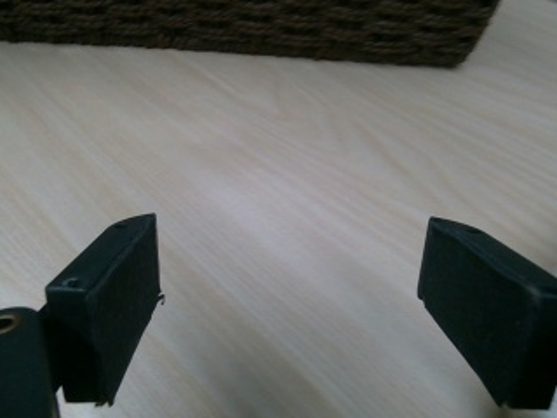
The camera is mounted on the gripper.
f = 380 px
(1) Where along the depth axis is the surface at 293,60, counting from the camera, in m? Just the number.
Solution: 0.242
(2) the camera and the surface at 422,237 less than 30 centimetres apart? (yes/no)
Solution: yes
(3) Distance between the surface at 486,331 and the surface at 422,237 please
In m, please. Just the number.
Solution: 0.107
